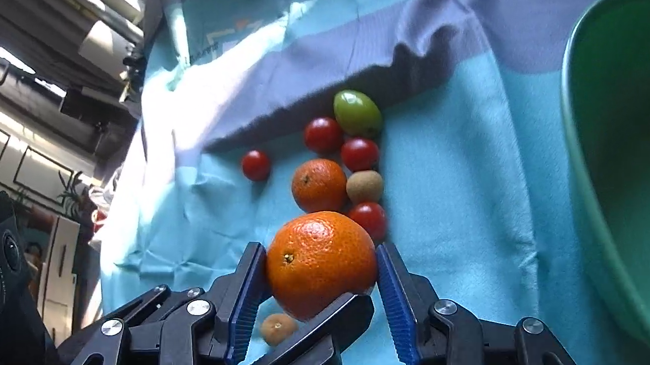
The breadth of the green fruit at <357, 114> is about 38 millimetres.
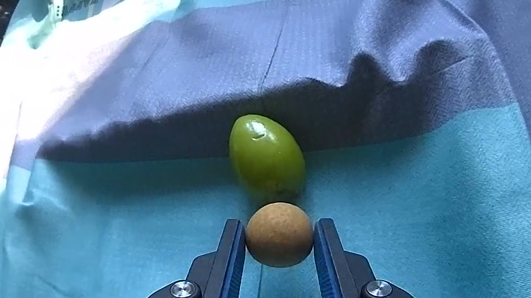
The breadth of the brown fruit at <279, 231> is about 24 millimetres.
